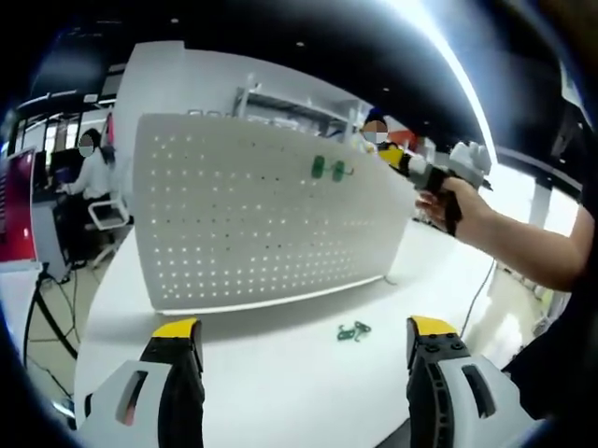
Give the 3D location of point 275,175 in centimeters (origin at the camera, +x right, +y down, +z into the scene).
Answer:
(-4.6, -8.9, 32.9)

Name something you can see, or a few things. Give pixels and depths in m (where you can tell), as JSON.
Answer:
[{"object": "white table", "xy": [279, 392], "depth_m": 0.233}, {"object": "white pegboard mounting plate", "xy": [263, 224], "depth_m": 0.354}, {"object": "cable", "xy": [483, 284]}, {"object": "seated person", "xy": [92, 173]}]

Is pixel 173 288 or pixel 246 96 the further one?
pixel 246 96

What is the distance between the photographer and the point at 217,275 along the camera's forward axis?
34.6 cm

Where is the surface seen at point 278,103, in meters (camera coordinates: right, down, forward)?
(-0.296, -1.586, 2.148)

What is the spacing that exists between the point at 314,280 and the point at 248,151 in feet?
1.10

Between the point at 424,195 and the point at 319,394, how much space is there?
0.38 m

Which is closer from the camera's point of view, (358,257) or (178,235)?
(178,235)

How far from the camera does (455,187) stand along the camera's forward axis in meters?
0.22

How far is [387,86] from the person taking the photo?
2.44 m

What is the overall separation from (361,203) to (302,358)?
0.36 m

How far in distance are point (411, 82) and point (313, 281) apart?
335.5 cm

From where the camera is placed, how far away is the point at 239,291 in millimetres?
385

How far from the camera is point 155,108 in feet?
5.53

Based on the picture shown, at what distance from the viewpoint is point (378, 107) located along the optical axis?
325.7cm

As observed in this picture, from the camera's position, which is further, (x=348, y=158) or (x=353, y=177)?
(x=353, y=177)

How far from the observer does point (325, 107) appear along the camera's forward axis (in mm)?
2867

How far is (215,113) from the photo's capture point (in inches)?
85.88
